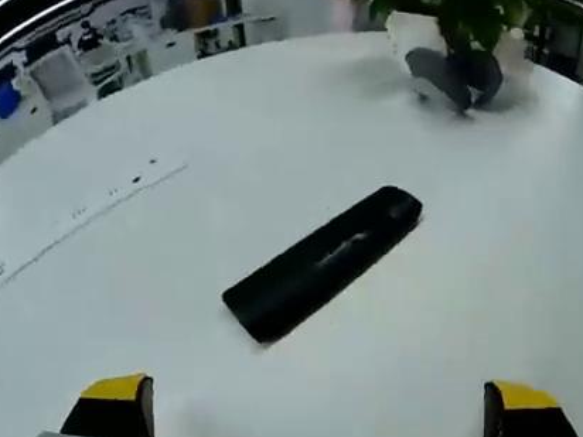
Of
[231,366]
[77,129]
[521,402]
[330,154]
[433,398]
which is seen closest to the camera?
[521,402]

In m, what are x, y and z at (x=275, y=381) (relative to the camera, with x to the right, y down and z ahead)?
(-0.010, 0.082, 0.136)

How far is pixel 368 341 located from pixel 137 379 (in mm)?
115

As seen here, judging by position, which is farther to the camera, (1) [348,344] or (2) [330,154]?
(2) [330,154]

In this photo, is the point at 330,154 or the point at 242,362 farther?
the point at 330,154

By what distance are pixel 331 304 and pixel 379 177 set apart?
0.133 metres

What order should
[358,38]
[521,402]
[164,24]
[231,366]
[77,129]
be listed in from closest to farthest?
[521,402] → [231,366] → [77,129] → [358,38] → [164,24]

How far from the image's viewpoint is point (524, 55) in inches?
13.83

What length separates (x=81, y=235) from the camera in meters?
0.236

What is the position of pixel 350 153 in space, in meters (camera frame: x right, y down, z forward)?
(0.057, -0.064, 0.285)

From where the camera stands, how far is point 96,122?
48.7 centimetres

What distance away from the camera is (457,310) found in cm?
15.2

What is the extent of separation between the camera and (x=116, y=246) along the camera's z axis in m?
0.219

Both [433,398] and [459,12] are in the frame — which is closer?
[433,398]

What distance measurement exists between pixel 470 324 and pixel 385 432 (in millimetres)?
81

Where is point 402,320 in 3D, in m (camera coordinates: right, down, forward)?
(0.062, 0.058, 0.153)

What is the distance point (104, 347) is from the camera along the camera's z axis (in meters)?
0.153

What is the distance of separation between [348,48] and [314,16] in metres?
1.804

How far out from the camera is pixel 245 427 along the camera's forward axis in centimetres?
11.8

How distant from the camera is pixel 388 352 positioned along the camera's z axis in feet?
0.460

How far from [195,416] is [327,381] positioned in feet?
0.234

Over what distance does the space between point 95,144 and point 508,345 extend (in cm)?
55.2

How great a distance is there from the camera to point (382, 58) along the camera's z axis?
1.977 ft
